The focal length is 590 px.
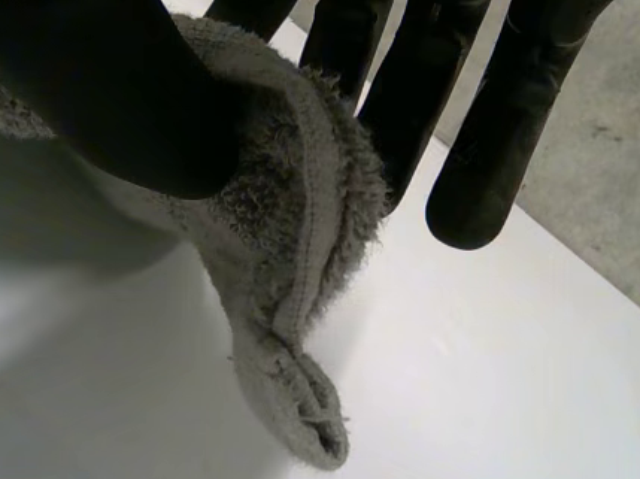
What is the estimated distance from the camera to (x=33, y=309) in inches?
6.80

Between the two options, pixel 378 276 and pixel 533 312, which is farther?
pixel 533 312

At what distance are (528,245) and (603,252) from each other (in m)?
0.123

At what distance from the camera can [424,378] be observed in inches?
11.07

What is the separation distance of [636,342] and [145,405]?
1.572ft

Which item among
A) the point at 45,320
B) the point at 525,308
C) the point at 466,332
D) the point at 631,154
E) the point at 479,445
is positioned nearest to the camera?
the point at 45,320

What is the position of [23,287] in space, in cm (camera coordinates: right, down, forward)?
(-9.2, 1.5, 17.6)

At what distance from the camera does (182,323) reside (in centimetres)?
20.7

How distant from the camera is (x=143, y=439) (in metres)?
0.168

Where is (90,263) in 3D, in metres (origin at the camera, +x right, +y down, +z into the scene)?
(-0.079, 0.008, 0.198)

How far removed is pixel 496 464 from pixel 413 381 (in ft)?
0.162

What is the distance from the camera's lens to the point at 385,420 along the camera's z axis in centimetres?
24.1

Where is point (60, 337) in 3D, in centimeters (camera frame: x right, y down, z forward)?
(-7.8, 3.0, 17.2)

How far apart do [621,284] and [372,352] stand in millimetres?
455

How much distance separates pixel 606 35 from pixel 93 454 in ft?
1.874

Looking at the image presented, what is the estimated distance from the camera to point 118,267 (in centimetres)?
20.4

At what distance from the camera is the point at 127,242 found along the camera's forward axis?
8.45 inches

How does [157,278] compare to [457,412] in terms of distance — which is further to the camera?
[457,412]

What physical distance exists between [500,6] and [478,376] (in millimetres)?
405

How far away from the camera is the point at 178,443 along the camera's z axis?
174 mm

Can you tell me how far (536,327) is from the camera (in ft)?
1.351

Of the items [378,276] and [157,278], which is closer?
[157,278]

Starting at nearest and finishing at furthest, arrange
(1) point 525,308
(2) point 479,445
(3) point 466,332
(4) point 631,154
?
(2) point 479,445
(3) point 466,332
(1) point 525,308
(4) point 631,154
